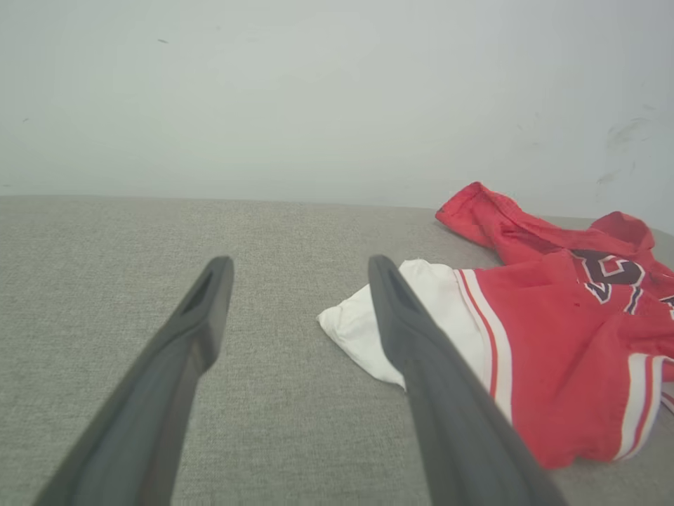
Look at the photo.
Q: Guess how far pixel (631,408) is from the lens.
A: roughly 192 mm
Q: am i right that pixel (629,204) is further from camera than pixel (337,234)
A: yes
Q: I want to know how far pixel (248,178) is from the camera.
A: roughly 573 mm
Q: What's the depth to pixel (86,284)?
A: roughly 249 mm
Q: Which is closer to the camera if you compare pixel (578,379) and pixel (264,228)?
A: pixel (578,379)
